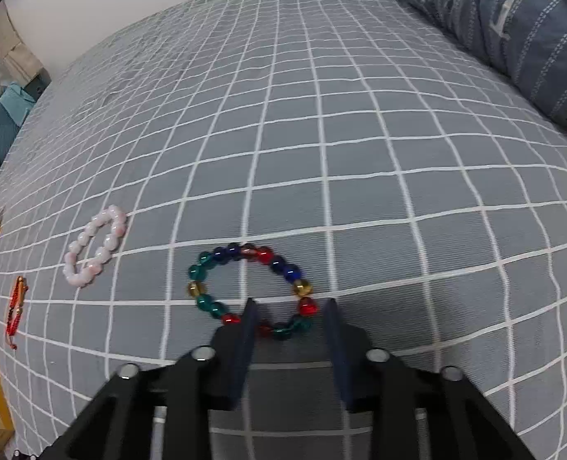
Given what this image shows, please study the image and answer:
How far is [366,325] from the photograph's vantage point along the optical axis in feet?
0.368

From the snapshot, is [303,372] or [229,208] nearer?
[303,372]

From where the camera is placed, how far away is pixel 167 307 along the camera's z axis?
0.136 metres

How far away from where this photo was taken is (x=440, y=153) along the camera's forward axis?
0.152 meters

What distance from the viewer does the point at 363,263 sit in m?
0.127

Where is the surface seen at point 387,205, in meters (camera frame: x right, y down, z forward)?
(0.061, -0.015, 0.141)

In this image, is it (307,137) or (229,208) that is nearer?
(229,208)

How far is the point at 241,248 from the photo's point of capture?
0.142m

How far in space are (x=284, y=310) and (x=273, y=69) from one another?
0.909 feet

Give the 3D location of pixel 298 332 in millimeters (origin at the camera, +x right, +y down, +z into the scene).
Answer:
(7, 51, 118)

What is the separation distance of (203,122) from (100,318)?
195 mm

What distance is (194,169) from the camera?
0.622 ft

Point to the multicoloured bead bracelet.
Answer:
(246, 289)

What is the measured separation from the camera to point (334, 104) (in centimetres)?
20.3

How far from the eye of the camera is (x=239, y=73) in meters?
0.278

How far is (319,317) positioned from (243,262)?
0.053 meters

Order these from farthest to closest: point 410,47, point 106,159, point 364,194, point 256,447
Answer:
1. point 410,47
2. point 106,159
3. point 364,194
4. point 256,447

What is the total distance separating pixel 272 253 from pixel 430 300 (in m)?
0.088
